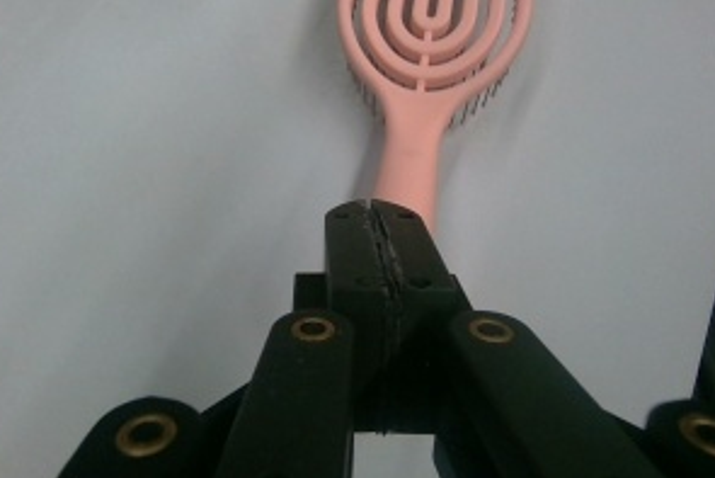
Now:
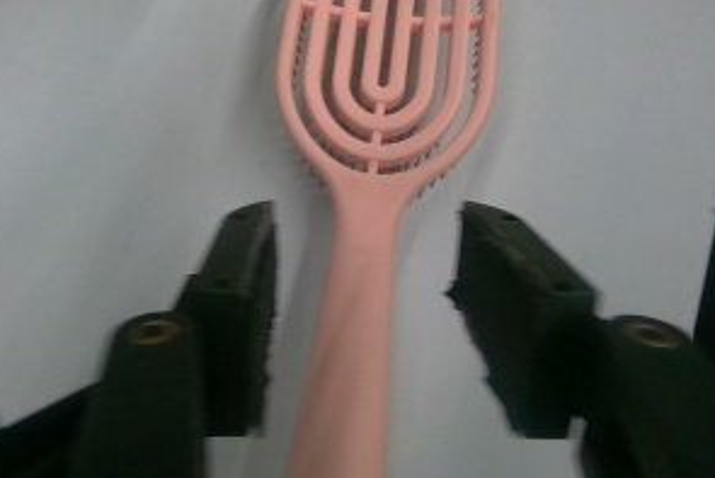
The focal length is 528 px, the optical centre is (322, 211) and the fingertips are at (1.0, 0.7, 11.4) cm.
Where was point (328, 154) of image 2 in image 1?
[381, 74]
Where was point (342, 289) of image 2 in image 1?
[392, 184]
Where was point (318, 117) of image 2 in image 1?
[374, 42]
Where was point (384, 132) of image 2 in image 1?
[431, 55]
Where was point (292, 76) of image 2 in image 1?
[352, 9]
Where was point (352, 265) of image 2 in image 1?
[400, 165]
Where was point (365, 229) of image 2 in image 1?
[412, 136]
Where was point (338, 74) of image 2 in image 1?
[391, 7]
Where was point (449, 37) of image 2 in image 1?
out of view
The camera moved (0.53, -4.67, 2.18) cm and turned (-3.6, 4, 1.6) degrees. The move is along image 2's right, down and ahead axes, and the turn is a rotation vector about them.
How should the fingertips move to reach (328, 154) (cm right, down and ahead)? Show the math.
In image 1: (381, 74)
Lens distortion: small
Without the rotation = (381, 74) rotated by (3.6, -4, -1.6) degrees = (340, 38)
Parallax in y = 38 - 154 = -116 px
Pixels from centre = 38 - 211 = -173 px
Depth = (focal length * move down - pixels from centre * move ahead) / parallax = (528 * (-4.67) - (-173) * 2.18) / (-116) = (-2465.76 - (-377.14)) / (-116) = -2088.62 / (-116) = 18.0 cm
Right of the camera = (x - centre x) * depth / focal length = (328 - 322) * 18.0 / 528 = 0.2 cm
Down from the camera = (y - centre y) * depth / focal length = (154 - 211) * 18.0 / 528 = -1.9 cm
Offset = (right, down, depth) - fingertips = (0.2, -1.9, 18.0) - (1.0, 0.7, 11.4) = (-0.8, -2.6, 6.6) cm
Between the fingers? no
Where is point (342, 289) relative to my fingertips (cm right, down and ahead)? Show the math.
In image 1: (392, 184)
Lens distortion: small
Without the rotation = (392, 184) rotated by (3.6, -4, -1.6) degrees = (354, 149)
Parallax in y = 149 - 289 = -140 px
Pixels from centre = 149 - 211 = -62 px
Depth = (focal length * move down - pixels from centre * move ahead) / parallax = (528 * (-4.67) - (-62) * 2.18) / (-140) = (-2465.76 - (-135.16)) / (-140) = -2330.6 / (-140) = 16.6 cm
Right of the camera = (x - centre x) * depth / focal length = (342 - 322) * 16.6 / 528 = 0.6 cm
Down from the camera = (y - centre y) * depth / focal length = (289 - 211) * 16.6 / 528 = 2.5 cm
Offset = (right, down, depth) - fingertips = (0.6, 2.5, 16.6) - (1.0, 0.7, 11.4) = (-0.4, 1.8, 5.2) cm
Between the fingers? no
